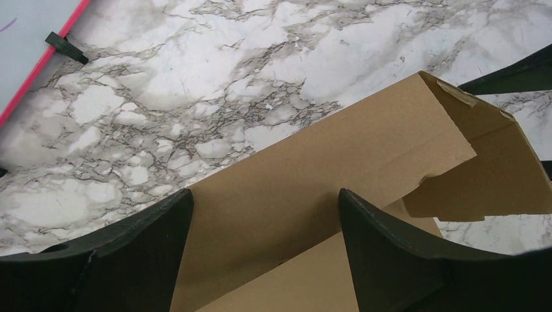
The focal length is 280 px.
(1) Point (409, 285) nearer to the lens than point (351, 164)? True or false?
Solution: true
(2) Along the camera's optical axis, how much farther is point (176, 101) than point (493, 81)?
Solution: Depth difference is 11.9cm.
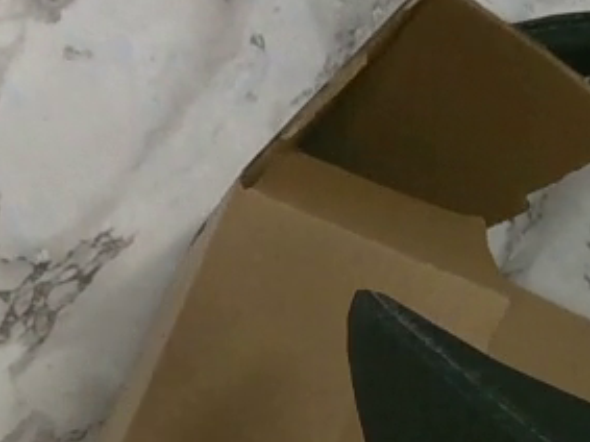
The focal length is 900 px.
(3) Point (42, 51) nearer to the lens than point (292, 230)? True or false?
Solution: false
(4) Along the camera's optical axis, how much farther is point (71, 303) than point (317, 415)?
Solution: Depth difference is 17.3cm.
